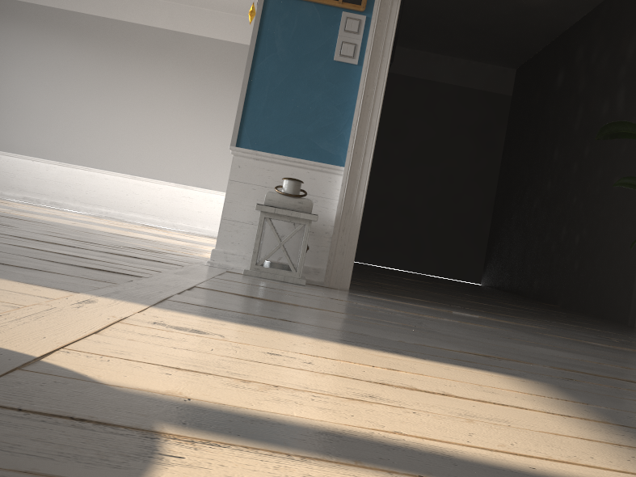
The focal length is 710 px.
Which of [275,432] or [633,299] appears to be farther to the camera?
[633,299]

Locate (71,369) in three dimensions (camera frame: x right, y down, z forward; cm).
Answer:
(-32, 17, 94)

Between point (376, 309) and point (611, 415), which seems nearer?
point (611, 415)

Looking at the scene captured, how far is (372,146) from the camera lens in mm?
3575

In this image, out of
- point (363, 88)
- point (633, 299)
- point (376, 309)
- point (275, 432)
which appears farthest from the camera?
point (633, 299)

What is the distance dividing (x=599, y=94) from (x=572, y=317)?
8.50ft

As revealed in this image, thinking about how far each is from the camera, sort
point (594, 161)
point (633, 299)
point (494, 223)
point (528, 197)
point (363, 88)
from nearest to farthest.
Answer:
1. point (363, 88)
2. point (633, 299)
3. point (594, 161)
4. point (528, 197)
5. point (494, 223)

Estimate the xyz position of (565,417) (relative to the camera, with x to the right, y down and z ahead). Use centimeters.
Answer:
(42, 30, 122)

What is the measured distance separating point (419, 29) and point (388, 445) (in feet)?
27.7

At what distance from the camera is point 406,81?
31.6ft

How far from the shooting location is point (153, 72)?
31.3 ft

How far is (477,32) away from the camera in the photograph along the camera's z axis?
841 cm

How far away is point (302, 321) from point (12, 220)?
10.1 ft

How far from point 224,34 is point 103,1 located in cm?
167

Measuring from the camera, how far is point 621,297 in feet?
17.7

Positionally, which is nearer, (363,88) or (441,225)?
(363,88)

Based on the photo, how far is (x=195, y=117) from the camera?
9569 millimetres

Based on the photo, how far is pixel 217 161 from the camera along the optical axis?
9578 mm

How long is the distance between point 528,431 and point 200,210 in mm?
8739

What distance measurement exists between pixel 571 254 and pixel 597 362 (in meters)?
4.61

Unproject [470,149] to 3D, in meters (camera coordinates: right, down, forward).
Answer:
(2.09, -1.22, 9.64)

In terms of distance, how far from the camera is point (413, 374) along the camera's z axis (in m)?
1.37

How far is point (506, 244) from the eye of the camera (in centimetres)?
872
